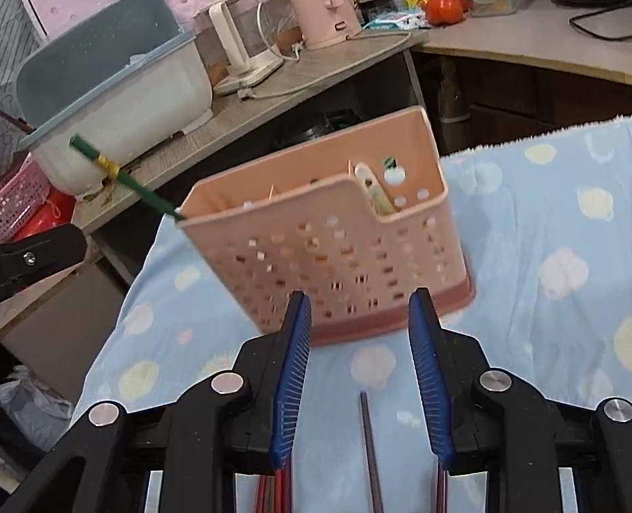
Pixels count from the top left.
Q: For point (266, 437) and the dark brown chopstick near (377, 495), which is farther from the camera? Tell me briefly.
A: The dark brown chopstick near (377, 495) lies farther out.
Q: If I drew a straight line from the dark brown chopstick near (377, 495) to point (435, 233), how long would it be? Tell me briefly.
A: Around 17.7 centimeters, point to point.
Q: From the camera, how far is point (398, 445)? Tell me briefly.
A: About 25.1 centimeters from the camera.
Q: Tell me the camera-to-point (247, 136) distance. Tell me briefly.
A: It's about 84.0 centimeters away.
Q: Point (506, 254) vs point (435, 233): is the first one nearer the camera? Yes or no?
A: No.
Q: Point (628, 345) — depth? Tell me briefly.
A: About 21.5 centimeters from the camera.
